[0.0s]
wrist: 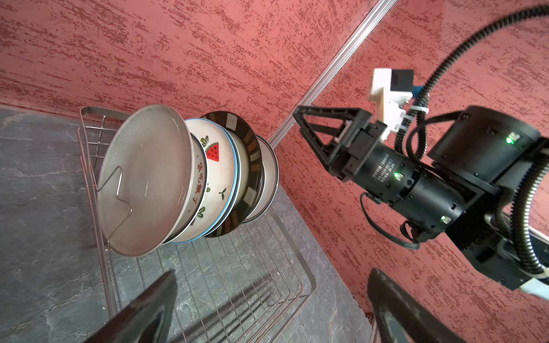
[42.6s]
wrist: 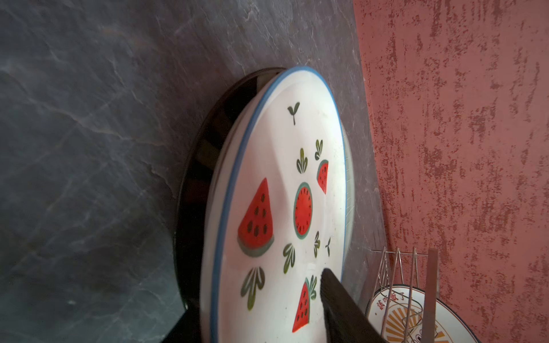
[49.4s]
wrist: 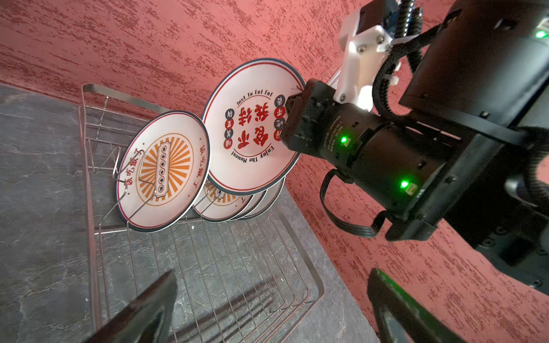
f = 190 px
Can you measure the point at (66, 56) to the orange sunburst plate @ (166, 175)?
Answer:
Approximately 292 millimetres.
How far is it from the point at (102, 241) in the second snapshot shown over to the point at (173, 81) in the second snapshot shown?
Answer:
Approximately 87 millimetres.
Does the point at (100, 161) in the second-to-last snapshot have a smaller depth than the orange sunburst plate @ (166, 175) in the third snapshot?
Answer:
Yes.
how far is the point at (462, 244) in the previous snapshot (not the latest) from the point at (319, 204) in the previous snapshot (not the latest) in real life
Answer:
Approximately 490 millimetres.
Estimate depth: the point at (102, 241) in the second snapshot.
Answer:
Approximately 92 millimetres.
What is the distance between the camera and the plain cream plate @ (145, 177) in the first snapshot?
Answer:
Approximately 288 millimetres.
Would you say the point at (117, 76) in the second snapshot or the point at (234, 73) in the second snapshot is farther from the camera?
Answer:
The point at (234, 73) in the second snapshot.
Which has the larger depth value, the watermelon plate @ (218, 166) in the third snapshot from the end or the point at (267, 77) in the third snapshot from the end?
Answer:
The point at (267, 77) in the third snapshot from the end.
